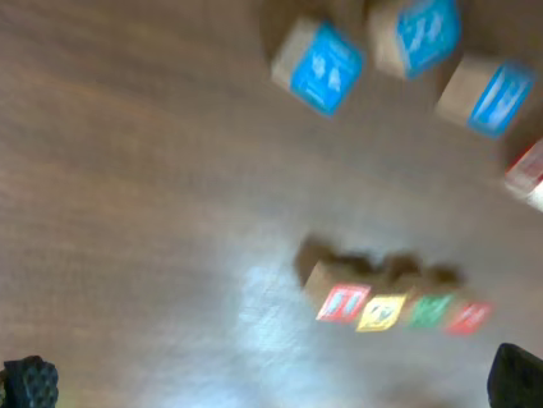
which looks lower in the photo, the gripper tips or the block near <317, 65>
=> the gripper tips
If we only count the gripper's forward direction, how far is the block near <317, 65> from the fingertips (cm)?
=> 14.7 centimetres
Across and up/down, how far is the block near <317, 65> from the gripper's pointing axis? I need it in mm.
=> right: 29 millimetres, up: 55 millimetres
